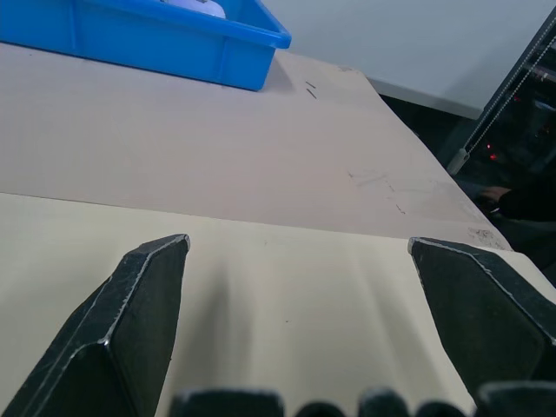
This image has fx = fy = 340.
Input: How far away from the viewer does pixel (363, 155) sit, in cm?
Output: about 31.8 cm
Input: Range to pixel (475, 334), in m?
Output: about 0.073 m
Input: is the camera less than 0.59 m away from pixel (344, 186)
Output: yes
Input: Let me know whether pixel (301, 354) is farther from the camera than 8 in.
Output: no
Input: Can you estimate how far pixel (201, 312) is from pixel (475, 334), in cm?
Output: about 8.9 cm
